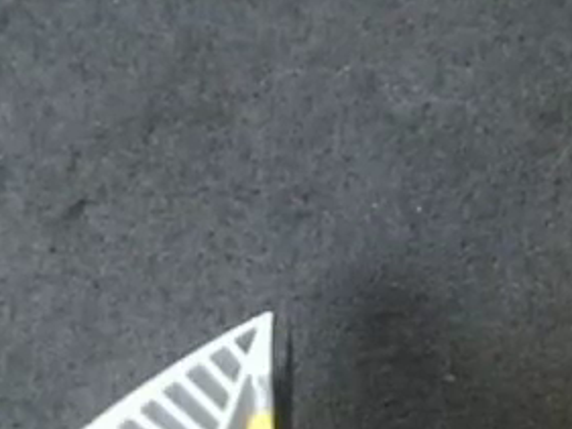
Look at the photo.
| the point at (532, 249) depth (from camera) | 6 in. |
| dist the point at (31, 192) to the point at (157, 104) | 1 in. |
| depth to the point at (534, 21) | 5 in. |
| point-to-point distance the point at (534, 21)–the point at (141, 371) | 3 in. |
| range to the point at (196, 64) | 6 in. |
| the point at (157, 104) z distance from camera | 6 in. |
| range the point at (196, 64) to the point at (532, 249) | 2 in. |
